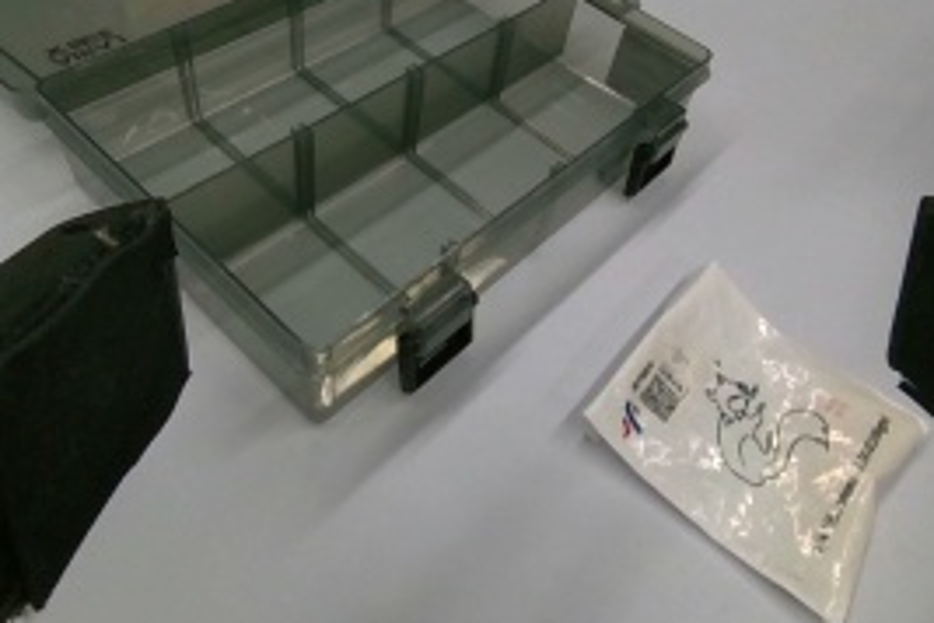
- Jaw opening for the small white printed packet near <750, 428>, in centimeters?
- 8.2 centimeters.
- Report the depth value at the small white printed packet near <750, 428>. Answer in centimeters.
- 23.0 centimeters.
